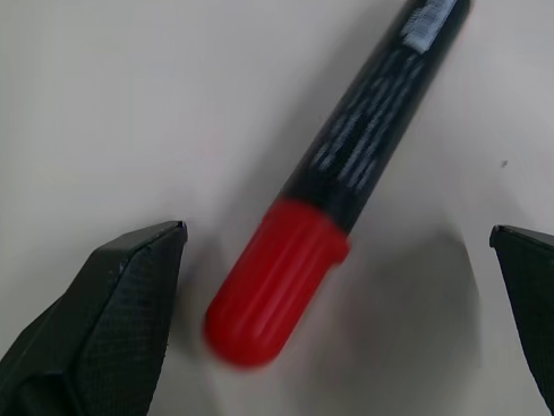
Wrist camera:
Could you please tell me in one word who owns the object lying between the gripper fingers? Unknown
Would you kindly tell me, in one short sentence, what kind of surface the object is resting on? It is resting on a smooth, plain white or light grey surface.
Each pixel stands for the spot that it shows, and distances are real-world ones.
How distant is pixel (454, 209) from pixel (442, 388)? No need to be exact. Approximately 0.04 meters
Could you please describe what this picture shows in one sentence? A marker with a black body and a red cap lies on a pale surface, with dark gripper fingers visible at the left and right edges.
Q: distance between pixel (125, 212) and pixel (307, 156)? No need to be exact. Approximately 0.04 meters
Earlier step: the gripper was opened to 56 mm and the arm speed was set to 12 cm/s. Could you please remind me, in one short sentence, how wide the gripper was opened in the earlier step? The gripper was opened to 56 mm.
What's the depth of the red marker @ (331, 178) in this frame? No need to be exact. Approximately 0.10 meters
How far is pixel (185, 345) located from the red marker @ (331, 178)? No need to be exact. Approximately 0.05 meters
